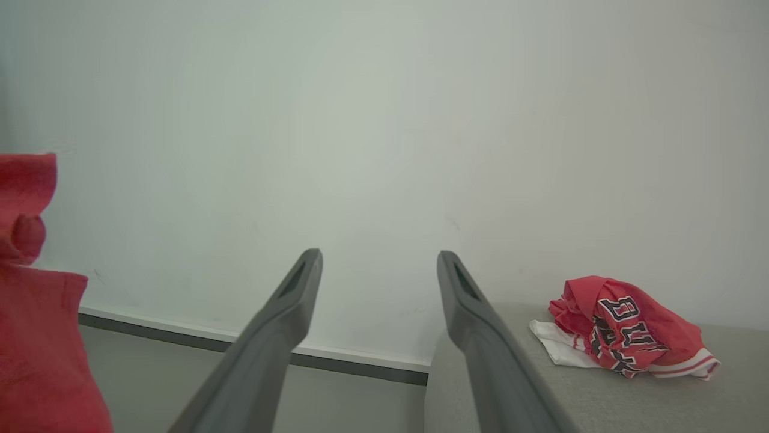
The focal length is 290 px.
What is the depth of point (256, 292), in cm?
71.8
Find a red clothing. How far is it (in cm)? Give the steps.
Position in the image: (639, 337)
Edges: (611, 368), (656, 301)
Size in pixels = √((656 - 611)² + (368 - 301)²) = 81 px
Physical size ≈ 9.0 cm
Depth = focal length · physical size / size in pixels = 290 · 9.0 / 81 = 32.2 cm
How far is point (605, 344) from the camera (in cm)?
31.7
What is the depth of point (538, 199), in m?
0.570
